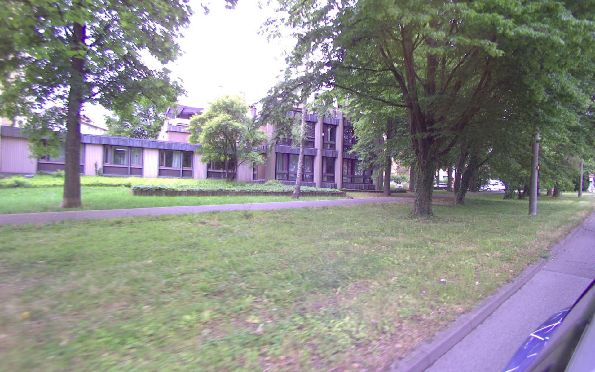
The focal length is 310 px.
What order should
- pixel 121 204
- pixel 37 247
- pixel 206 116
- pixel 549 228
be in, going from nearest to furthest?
pixel 37 247 → pixel 549 228 → pixel 121 204 → pixel 206 116

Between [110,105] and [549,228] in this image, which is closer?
[549,228]

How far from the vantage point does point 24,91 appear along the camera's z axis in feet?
41.4

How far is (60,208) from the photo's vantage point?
12.5m

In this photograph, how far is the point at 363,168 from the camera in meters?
27.2

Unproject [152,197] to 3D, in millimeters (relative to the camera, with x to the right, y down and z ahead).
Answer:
(-7958, 839, 17414)

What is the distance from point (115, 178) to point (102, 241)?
67.4 feet

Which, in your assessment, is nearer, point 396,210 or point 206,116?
point 396,210

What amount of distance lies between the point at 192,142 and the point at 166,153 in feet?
28.1

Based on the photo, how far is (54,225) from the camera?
28.0 ft

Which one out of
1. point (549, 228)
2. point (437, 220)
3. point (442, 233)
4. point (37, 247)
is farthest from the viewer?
point (437, 220)

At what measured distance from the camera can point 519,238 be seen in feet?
25.0

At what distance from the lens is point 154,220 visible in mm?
9806

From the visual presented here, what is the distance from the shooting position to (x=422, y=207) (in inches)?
487

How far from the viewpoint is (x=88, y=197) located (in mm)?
16248

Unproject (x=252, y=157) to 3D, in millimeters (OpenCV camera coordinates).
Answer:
(-3564, -2014, 26424)

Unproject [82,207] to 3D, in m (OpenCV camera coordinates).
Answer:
(-8.88, 1.01, 12.97)

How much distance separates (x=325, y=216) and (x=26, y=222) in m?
9.57

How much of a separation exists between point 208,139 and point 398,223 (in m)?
17.8

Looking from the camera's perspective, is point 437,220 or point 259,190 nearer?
point 437,220

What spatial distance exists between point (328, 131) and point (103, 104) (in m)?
20.2

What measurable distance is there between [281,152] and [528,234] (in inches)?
854

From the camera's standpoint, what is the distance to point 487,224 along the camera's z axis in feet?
33.6
